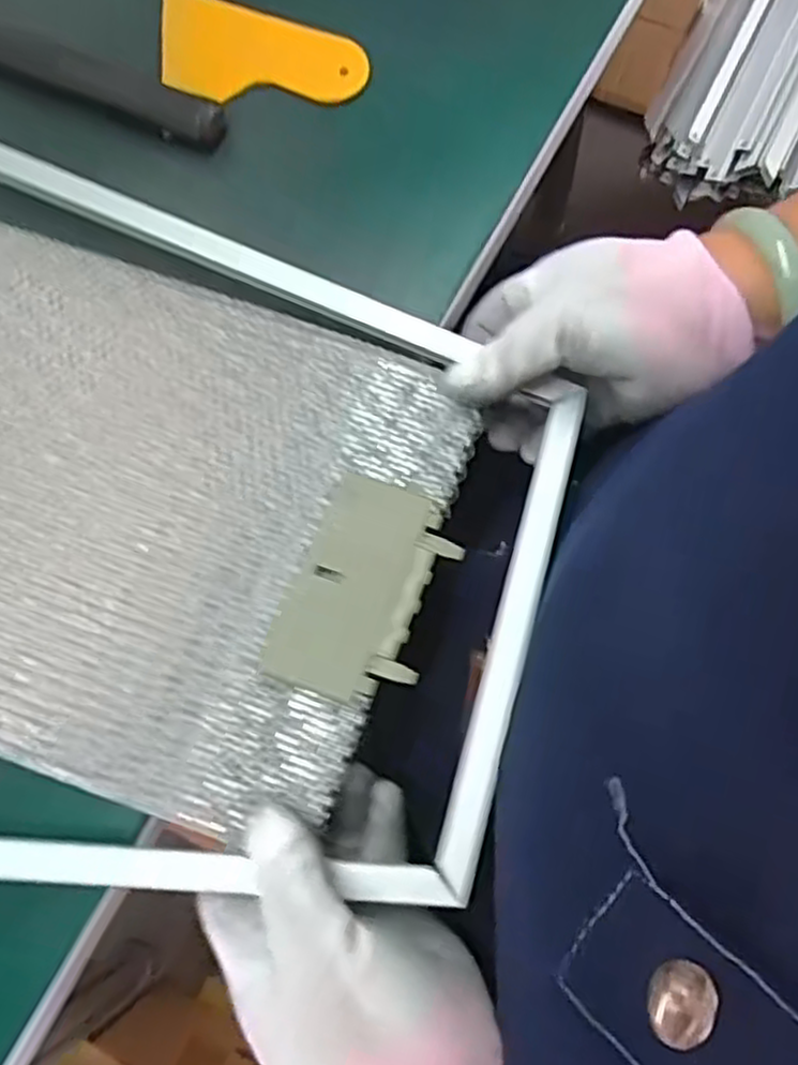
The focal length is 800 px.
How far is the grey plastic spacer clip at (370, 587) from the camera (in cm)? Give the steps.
Endpoints: (411, 489), (316, 695)
Physical size ≈ 8.9 cm
Size in the image = √((411 − 316)² + (695 − 489)²) = 227 px
Depth = focal length × physical size ÷ size in the image = 800 × 8.9 ÷ 227 = 31.4 cm
